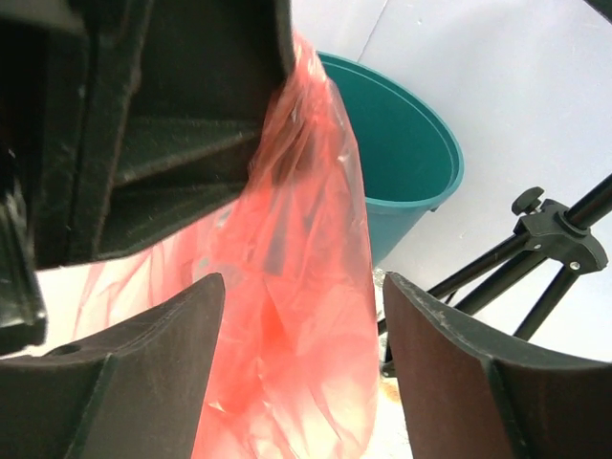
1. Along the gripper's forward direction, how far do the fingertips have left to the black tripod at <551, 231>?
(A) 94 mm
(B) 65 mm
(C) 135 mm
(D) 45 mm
A
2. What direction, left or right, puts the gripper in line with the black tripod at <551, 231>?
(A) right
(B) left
A
